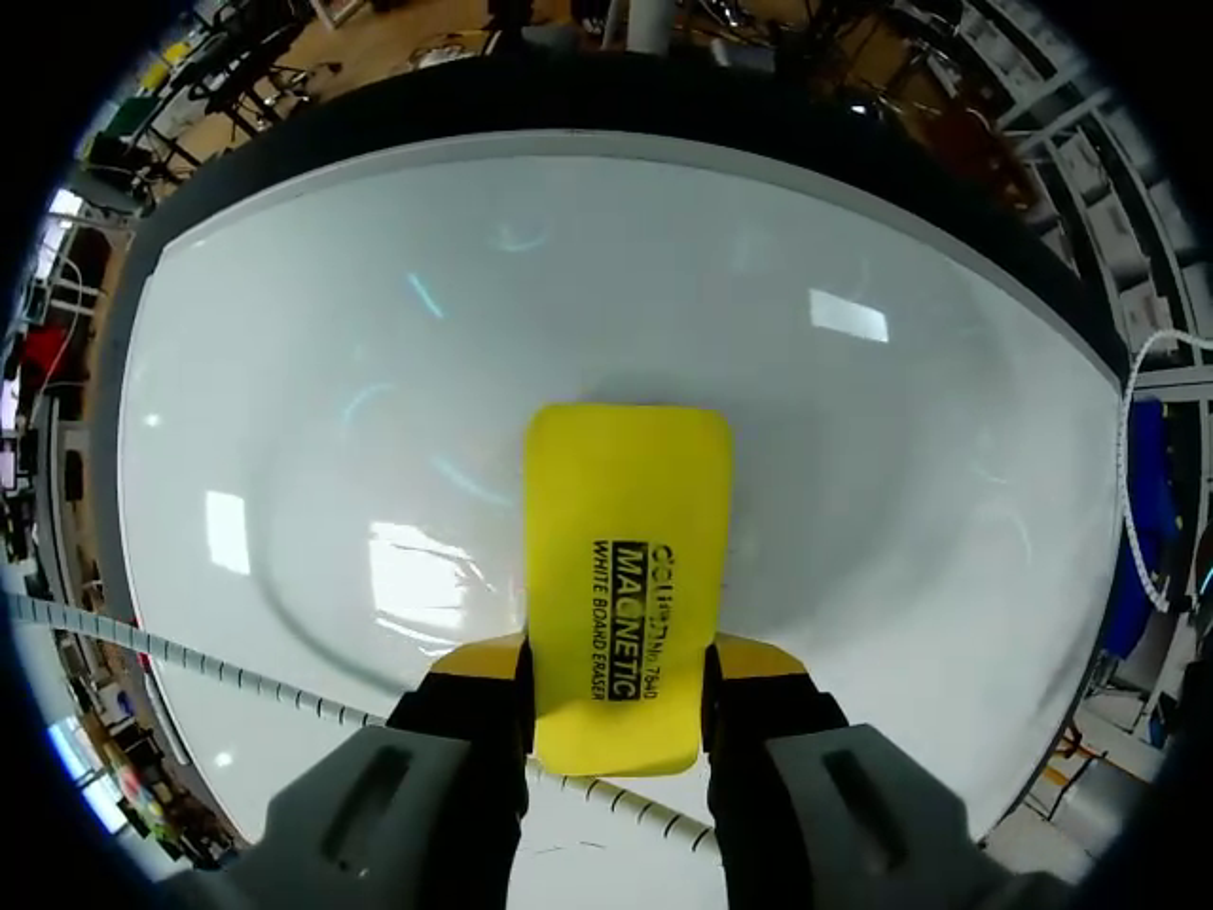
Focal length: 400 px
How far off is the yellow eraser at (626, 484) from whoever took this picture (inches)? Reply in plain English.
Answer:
It's about 3.4 inches away.
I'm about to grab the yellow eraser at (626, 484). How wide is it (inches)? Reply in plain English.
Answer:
My estimate is 1.7 inches.
